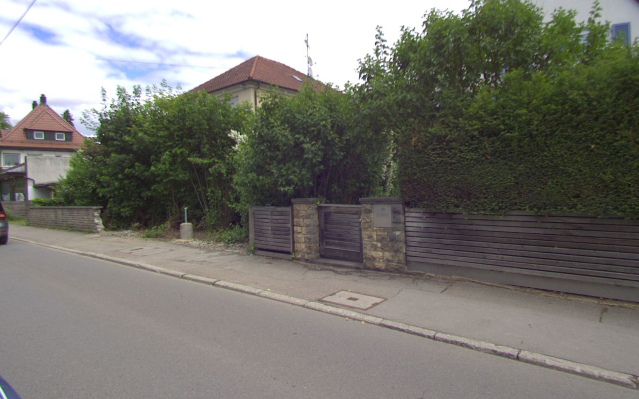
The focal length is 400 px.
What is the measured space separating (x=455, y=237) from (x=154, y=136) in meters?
14.4

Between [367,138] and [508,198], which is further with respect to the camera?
[367,138]

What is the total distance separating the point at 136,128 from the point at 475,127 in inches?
500

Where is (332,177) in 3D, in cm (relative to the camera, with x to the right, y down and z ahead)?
(30, -49, 910)

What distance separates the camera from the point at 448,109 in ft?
20.7

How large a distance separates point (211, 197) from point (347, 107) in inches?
272

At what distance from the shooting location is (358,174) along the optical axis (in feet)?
35.7

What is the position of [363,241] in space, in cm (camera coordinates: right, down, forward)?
(80, 75, 741)

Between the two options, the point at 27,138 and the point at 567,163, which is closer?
the point at 567,163

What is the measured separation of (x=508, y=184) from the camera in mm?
5551

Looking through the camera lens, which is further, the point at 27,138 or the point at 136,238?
the point at 27,138

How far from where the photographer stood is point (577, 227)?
5215 millimetres

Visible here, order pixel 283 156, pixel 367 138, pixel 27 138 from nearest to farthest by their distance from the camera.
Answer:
pixel 367 138 → pixel 283 156 → pixel 27 138

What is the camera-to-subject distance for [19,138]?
42.5 meters

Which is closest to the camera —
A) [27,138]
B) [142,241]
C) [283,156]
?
[283,156]

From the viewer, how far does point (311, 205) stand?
7.99 metres

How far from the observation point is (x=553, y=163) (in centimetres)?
522

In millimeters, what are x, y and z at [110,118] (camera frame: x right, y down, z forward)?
(-8207, -3089, 15575)

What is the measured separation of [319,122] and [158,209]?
11061mm

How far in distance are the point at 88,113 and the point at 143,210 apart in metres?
4.36

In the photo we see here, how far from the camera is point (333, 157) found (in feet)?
26.7

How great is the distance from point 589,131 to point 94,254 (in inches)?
423

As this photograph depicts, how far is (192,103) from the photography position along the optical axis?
13122 millimetres
